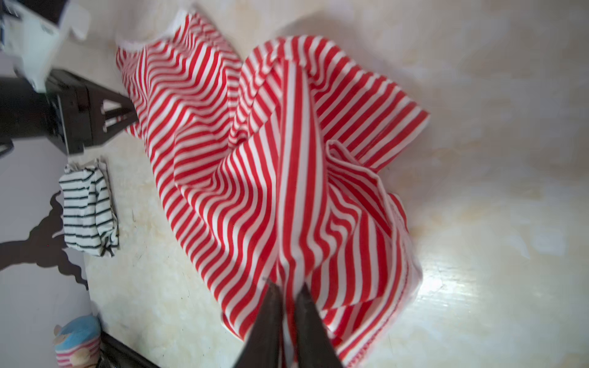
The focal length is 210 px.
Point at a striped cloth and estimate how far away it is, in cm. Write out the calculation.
Pixel: (90, 229)
Edges: (84, 167), (93, 255)
Apparent size = √((93 − 84)² + (255 − 167)²) = 88 px
Real size ≈ 15.2 cm
Depth = focal length × real size / apparent size = 210 × 15.2 / 88 = 36.3 cm
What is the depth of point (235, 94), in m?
0.202
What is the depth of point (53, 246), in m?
0.513
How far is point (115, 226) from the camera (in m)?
0.385
